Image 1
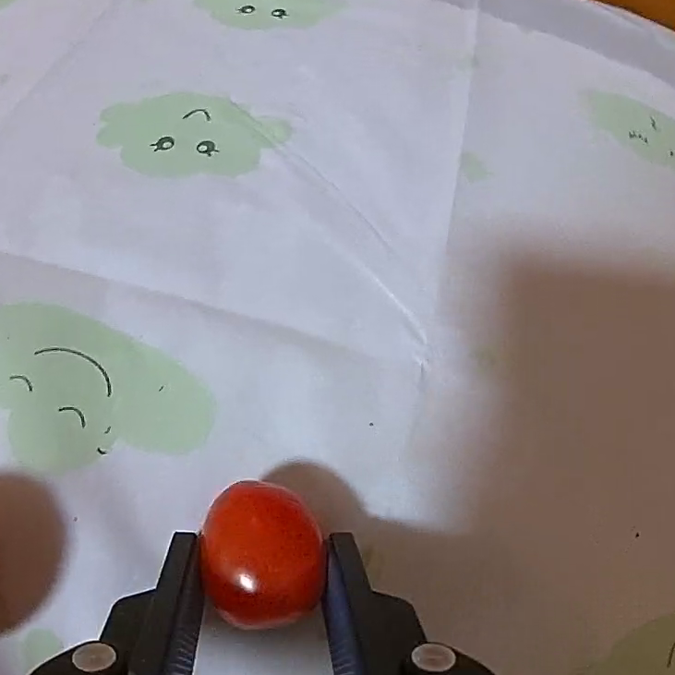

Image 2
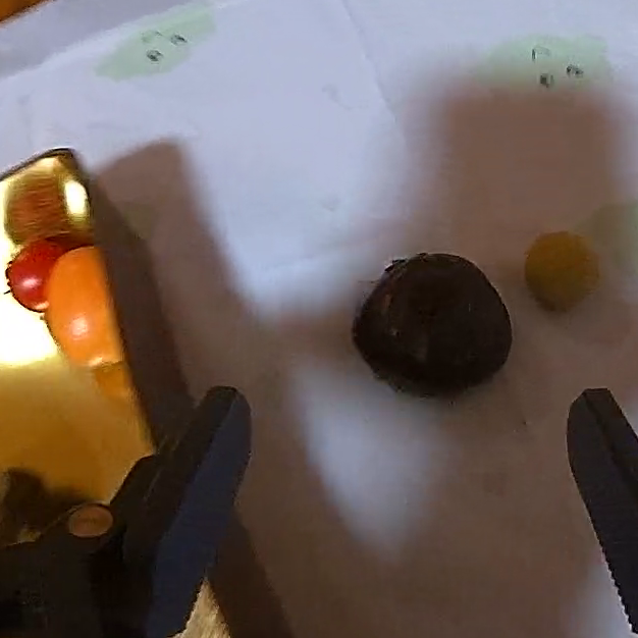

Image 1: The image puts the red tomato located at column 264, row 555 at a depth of 4 inches.
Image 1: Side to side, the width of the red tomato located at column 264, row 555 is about 1 inch.
